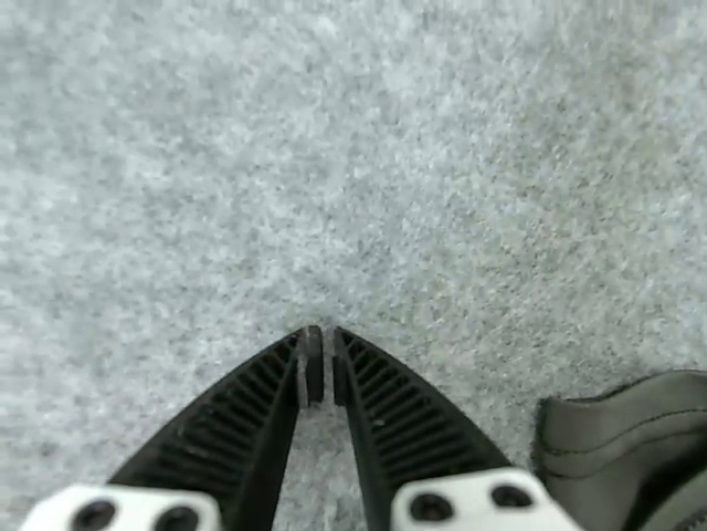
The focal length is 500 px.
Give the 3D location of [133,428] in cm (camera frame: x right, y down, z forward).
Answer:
(-4.7, 3.8, 11.5)

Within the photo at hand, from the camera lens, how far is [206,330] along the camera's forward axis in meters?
0.114

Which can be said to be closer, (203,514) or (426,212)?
(203,514)

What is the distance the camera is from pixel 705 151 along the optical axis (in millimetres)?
127

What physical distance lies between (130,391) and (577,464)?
0.367ft

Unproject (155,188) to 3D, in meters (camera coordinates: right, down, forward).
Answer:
(-0.040, -0.015, 0.107)

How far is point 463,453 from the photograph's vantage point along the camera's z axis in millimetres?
85

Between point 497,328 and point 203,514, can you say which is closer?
point 203,514

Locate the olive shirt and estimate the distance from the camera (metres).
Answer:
[619, 438], 0.131 metres

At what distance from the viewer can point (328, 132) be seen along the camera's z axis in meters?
0.111

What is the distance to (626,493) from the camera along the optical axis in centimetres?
13.4

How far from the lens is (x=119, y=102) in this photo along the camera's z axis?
0.338 feet

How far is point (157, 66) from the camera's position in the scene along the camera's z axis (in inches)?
4.06

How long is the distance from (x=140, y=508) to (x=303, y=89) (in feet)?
0.273

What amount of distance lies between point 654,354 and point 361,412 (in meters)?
0.090

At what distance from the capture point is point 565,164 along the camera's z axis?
12.1cm
